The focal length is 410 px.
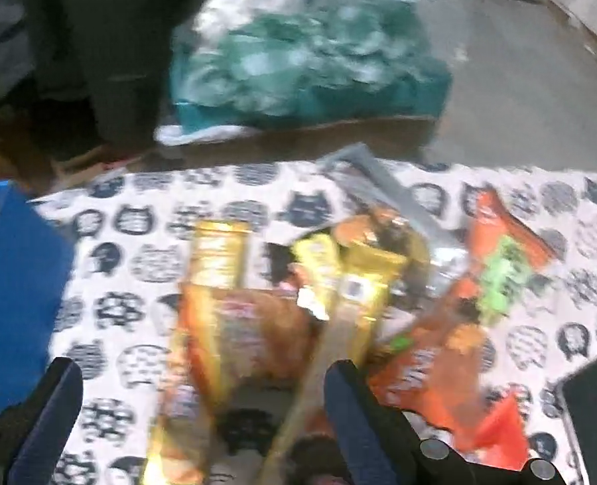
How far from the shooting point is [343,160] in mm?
332

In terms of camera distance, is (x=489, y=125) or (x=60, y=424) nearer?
(x=60, y=424)

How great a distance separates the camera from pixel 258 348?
0.789 ft

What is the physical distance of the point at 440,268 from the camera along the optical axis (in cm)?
26.9

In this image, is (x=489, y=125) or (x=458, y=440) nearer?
(x=458, y=440)

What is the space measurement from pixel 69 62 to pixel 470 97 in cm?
94.6

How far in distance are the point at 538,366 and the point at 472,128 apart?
0.78 meters

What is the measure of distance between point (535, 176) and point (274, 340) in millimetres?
291

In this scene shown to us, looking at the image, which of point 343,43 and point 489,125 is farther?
point 489,125

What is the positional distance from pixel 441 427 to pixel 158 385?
201mm

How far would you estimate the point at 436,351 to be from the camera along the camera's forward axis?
0.687 ft

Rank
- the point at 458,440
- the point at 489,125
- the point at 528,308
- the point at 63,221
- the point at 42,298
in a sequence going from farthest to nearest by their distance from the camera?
the point at 489,125
the point at 63,221
the point at 528,308
the point at 42,298
the point at 458,440

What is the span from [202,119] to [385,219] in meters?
0.26

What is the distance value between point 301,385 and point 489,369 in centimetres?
15.8

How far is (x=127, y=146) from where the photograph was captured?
1.525 feet

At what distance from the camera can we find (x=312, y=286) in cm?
29.5

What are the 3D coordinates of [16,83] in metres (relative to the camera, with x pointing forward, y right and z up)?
(0.490, -0.419, 0.260)

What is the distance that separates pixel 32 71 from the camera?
1.634 ft

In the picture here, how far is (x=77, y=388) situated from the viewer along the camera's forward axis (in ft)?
0.31

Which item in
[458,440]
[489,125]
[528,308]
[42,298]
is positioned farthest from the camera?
[489,125]

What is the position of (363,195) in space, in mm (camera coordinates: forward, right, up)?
(319, 52, 37)

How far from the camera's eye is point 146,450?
0.25 m

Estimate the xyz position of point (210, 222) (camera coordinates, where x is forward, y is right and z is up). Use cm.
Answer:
(31.8, -6.9, 1.6)
